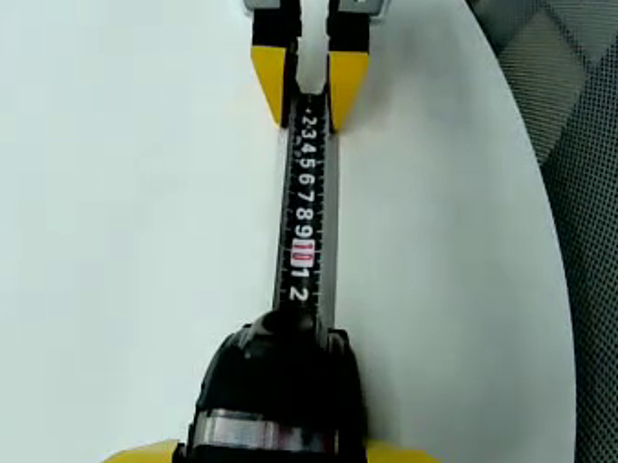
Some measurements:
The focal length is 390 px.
The spot at pixel x=494, y=257 and the tape measure @ x=275, y=452: which one is nearer to the camera? tape measure @ x=275, y=452
The spot at pixel x=220, y=92 and the spot at pixel x=50, y=317: which one is nearer to the camera? spot at pixel x=50, y=317
The spot at pixel x=242, y=139 and the spot at pixel x=209, y=269: which one is nearer to the camera? spot at pixel x=209, y=269
Give an estimate of the distance between the tape measure @ x=275, y=452 and the spot at pixel x=220, y=92. Answer in m. Just the number. 0.235
